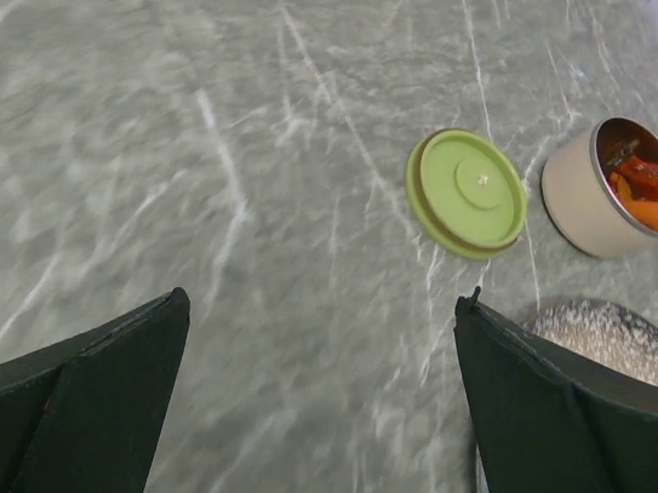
Find the distance between the spot at (572,333) and the camera. Measure in centimeters. Say it as you would aloud.
=> Thirty-seven centimetres
whats closer to the camera the spot at (433,276) or the spot at (61,81)
=> The spot at (61,81)
Can you tell how far the spot at (286,57) is from the camera (centimeters)? Say it as you would aloud.
=> Thirty-seven centimetres
Of the spot at (92,1) and the spot at (468,166), which has the smaller depth?
=> The spot at (92,1)
What is the distance between the camera and the spot at (285,58) (centimeters)? Say it as you would aloud.
=> Thirty-seven centimetres
